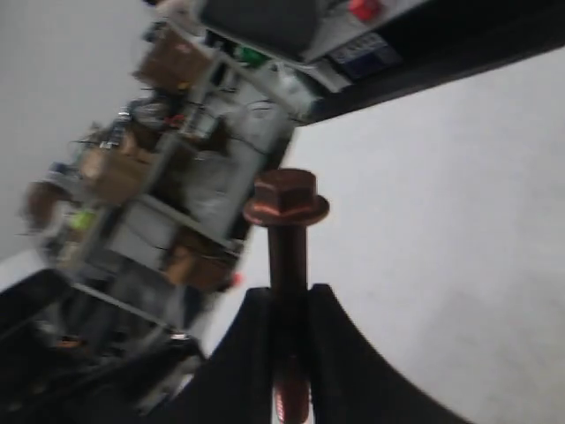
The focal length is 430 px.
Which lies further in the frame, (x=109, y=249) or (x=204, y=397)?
(x=109, y=249)

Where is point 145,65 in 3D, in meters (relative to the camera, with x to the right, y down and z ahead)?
(-0.705, -0.637, 2.168)

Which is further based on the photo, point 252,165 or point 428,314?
point 252,165

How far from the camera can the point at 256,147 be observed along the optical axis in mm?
2213

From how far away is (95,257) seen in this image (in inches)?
81.41

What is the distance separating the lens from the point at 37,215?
2.09 metres

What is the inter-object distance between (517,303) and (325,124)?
34.1 cm

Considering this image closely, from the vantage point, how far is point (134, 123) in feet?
7.55

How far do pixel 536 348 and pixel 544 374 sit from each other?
0.054 ft

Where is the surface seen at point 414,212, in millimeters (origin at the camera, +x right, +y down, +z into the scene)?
(121, 18, 411)

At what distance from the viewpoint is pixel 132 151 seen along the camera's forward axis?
213.9cm

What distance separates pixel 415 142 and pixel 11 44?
260.2cm

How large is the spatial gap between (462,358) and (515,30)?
12.33 inches

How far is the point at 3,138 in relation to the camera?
2.37 m

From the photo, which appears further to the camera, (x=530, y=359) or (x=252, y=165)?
(x=252, y=165)

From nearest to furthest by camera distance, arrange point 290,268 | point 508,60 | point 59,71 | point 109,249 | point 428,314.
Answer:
point 290,268, point 428,314, point 508,60, point 109,249, point 59,71

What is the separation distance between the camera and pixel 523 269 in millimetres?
317

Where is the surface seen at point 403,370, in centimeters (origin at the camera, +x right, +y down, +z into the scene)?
(9.4, 14.2, 34.9)

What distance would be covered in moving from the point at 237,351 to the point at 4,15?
2.84 m

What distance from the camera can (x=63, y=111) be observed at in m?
2.48

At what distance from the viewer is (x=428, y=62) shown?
0.49 m

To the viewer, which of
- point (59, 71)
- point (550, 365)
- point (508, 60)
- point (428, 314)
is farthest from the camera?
point (59, 71)

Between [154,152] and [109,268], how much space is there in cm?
60.5
